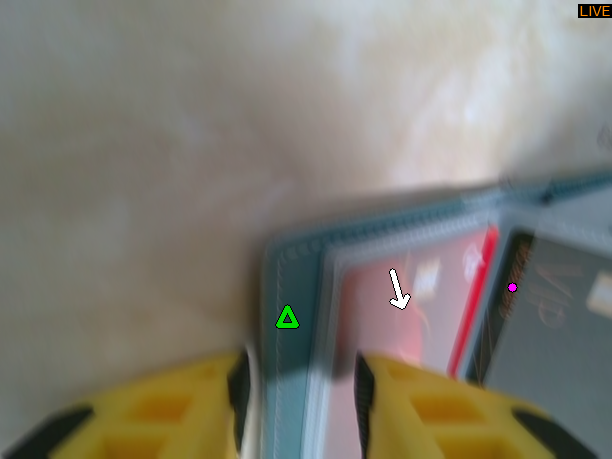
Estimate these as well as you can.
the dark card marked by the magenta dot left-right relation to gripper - Right.
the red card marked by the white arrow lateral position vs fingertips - Right: 2.5 cm.
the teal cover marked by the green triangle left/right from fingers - Left: 0.3 cm.
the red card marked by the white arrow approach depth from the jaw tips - 0.9 cm.
